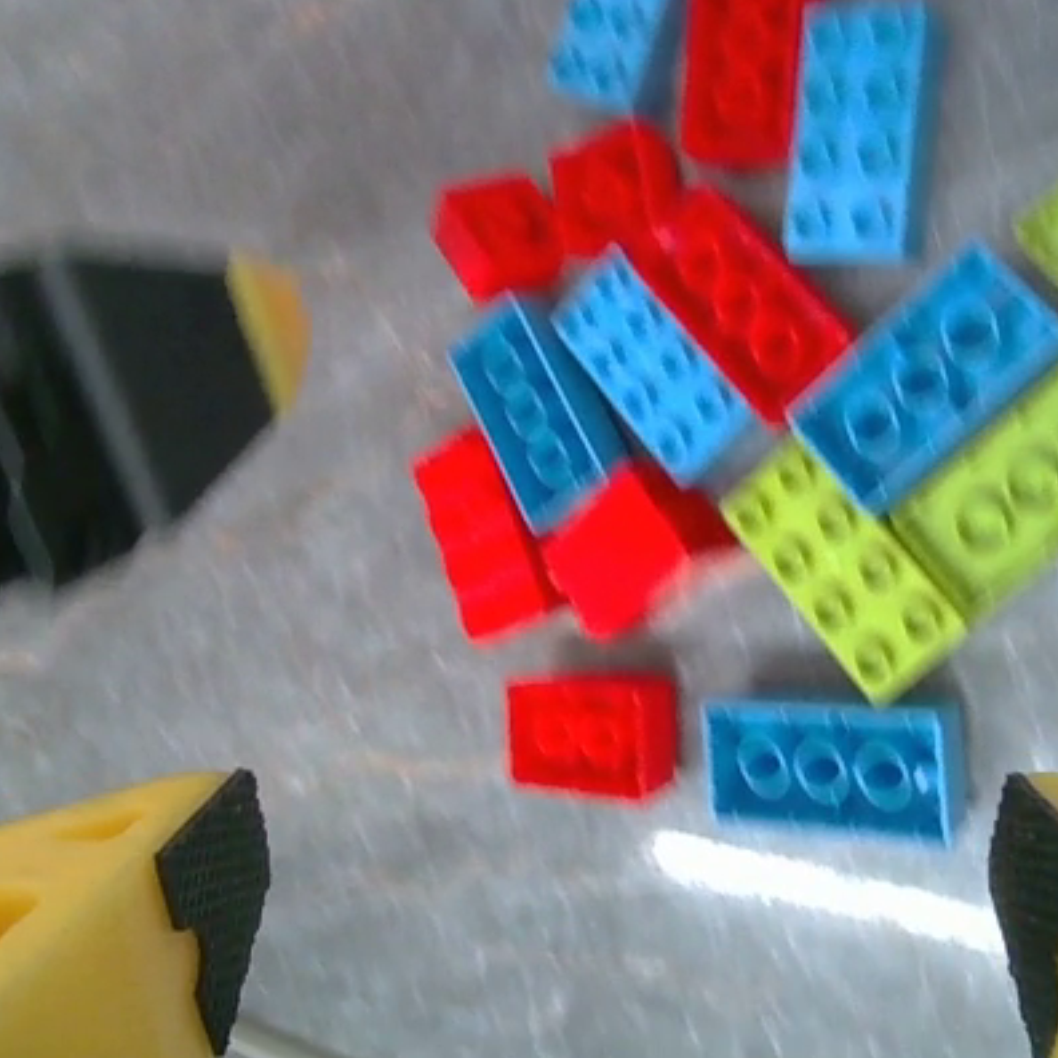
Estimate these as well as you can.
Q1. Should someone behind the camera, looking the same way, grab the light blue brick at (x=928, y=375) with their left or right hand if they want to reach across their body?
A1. Left.

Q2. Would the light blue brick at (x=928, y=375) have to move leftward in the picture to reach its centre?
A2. Yes.

